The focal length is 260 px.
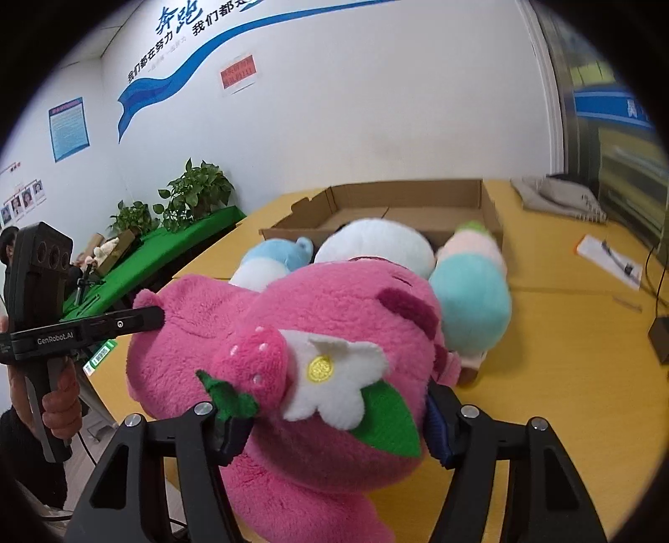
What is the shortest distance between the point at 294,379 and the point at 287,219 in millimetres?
542

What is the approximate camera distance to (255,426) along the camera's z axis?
0.277ft

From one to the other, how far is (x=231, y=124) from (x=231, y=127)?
0.02 metres

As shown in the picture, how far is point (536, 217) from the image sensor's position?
0.53 metres

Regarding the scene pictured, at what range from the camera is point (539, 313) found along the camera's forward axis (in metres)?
0.28

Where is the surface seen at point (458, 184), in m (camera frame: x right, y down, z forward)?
(0.309, -0.265, 0.564)

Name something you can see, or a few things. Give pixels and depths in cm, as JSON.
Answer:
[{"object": "strawberry", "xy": [255, 359], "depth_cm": 8.0}, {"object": "teal-and-pink plush", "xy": [472, 301], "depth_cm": 21.0}]

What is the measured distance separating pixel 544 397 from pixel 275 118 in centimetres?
138.8

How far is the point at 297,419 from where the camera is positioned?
7.8cm

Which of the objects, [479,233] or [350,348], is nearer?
[350,348]

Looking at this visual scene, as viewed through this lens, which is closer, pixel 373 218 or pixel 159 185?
pixel 373 218

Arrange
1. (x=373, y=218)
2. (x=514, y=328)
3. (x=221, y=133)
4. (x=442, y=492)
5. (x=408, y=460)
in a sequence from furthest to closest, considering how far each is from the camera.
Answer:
(x=221, y=133), (x=373, y=218), (x=514, y=328), (x=442, y=492), (x=408, y=460)

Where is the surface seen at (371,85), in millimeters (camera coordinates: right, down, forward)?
(147, -858, 833)

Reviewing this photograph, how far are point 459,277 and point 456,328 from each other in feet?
0.16

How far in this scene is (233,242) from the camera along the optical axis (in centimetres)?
80.0

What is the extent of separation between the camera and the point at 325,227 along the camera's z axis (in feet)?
2.20

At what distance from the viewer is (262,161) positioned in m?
1.22

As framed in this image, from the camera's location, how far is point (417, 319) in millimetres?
98
